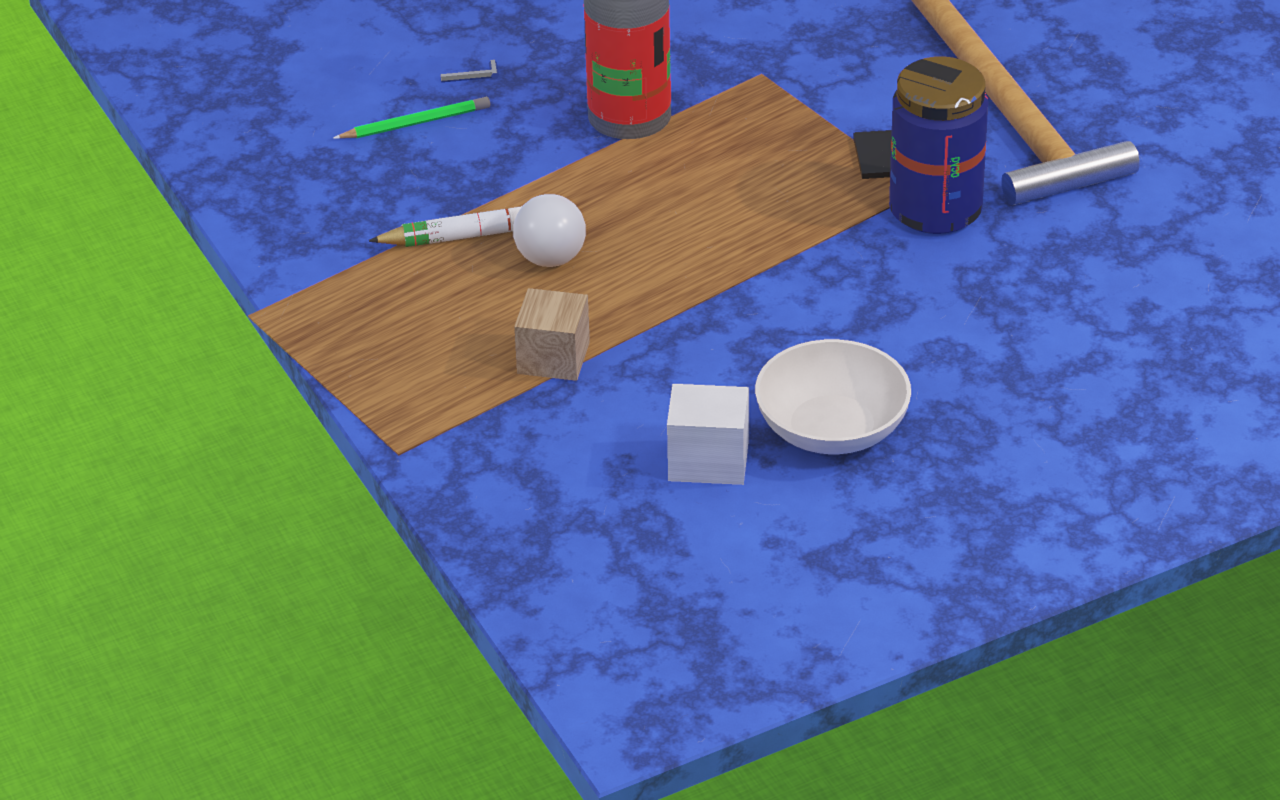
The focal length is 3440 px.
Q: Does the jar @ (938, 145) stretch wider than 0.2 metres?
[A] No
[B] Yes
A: A
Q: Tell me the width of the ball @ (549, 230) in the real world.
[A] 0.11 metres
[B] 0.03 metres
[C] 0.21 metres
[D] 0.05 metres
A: D
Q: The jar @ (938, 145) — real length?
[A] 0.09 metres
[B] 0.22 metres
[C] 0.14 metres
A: C
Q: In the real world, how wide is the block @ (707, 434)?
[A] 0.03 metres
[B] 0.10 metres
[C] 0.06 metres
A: C
